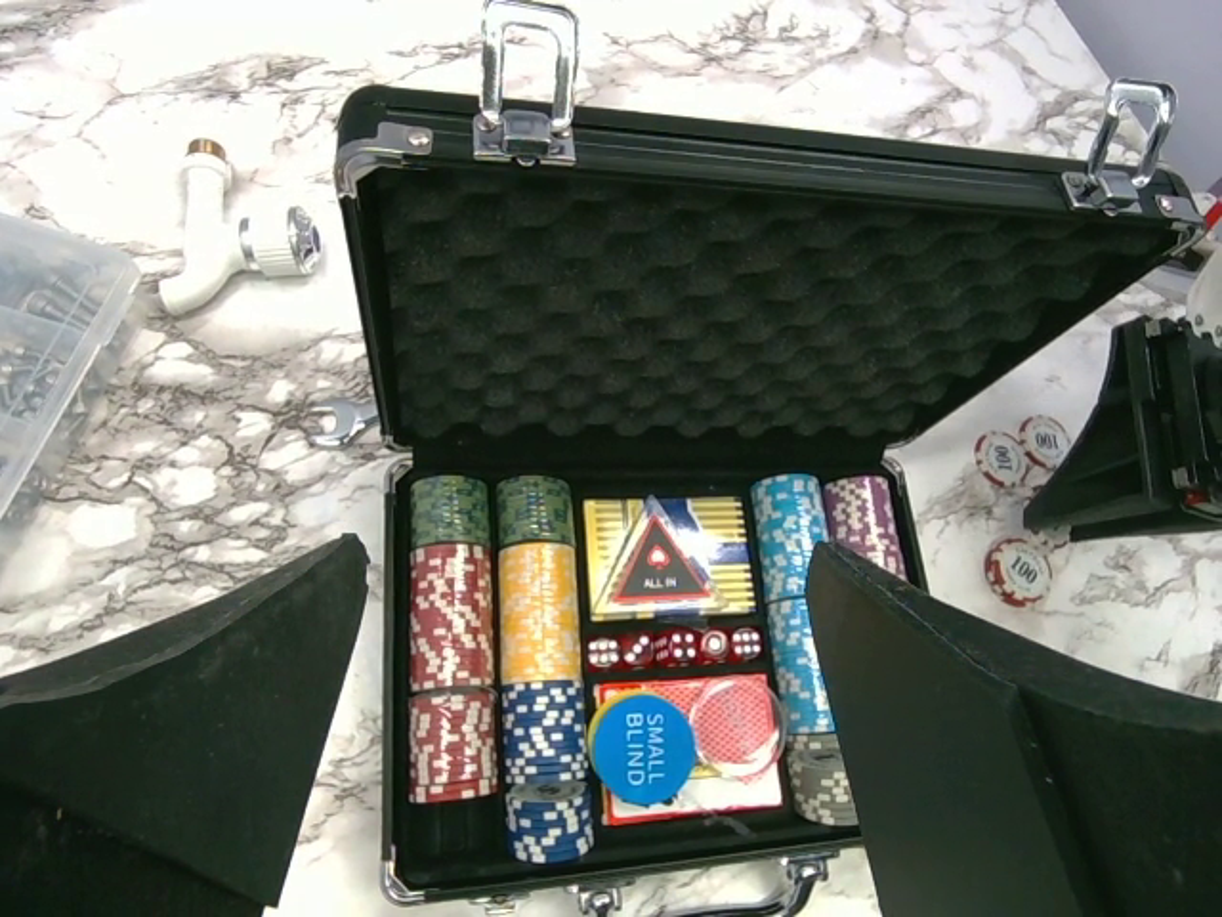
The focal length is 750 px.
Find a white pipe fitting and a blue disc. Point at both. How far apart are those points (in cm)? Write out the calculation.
White pipe fitting: pixel (273, 247), depth: about 41.4 cm
Blue disc: pixel (642, 740), depth: about 35.8 cm
Offset across the image: about 32.5 cm
Depth offset = 41.4 - 35.8 = 5.6 cm
Distance = sqrt(offset across the image^2 + depth offset^2) = sqrt(32.5^2 + 5.6^2) = 33.0 cm
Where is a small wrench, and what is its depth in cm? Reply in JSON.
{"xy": [354, 419], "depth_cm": 42.1}
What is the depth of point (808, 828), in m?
0.361
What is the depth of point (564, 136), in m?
0.209
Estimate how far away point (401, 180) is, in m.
0.220
